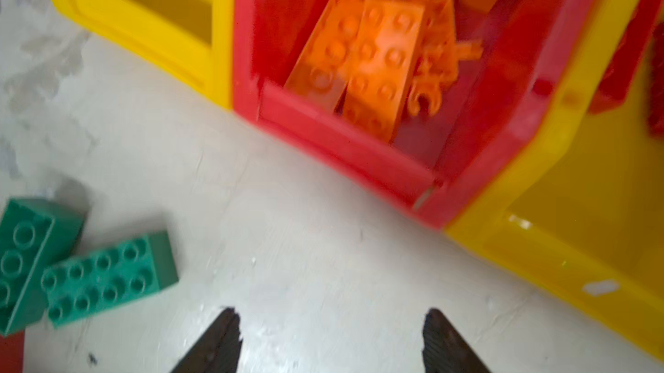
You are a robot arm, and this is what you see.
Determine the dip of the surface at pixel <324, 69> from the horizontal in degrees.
8 degrees.
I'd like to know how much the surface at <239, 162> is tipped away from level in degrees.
0 degrees.
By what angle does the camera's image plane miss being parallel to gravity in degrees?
86 degrees.
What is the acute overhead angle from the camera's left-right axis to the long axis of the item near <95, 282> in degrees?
17 degrees.
